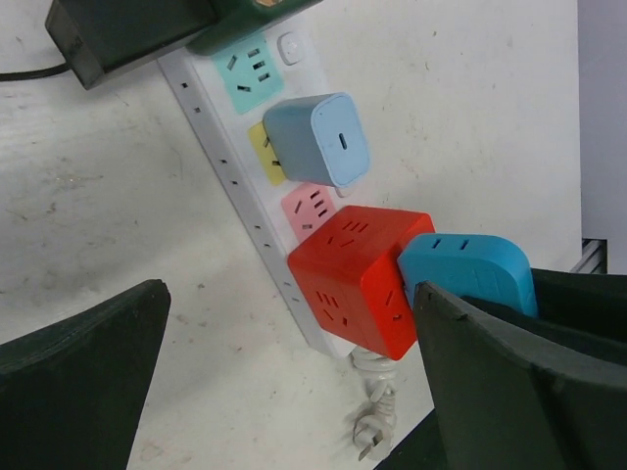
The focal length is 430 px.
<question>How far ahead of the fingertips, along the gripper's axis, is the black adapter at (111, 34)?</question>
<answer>6.4cm.</answer>
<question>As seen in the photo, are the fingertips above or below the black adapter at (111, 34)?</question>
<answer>Below.</answer>
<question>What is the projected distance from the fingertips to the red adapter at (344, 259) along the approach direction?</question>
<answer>4.6cm.</answer>
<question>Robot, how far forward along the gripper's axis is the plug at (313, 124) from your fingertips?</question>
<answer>7.8cm.</answer>
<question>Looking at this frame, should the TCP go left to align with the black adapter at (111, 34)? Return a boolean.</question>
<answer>True</answer>
